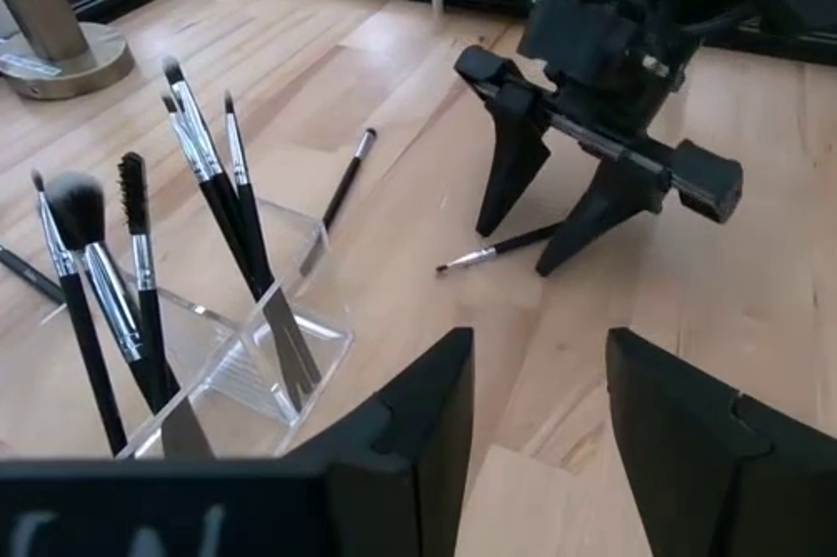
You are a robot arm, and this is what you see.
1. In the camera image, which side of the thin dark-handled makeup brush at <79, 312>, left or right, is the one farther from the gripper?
left
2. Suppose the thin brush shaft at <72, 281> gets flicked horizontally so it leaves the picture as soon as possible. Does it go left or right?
left
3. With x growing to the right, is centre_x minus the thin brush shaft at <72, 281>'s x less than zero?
no
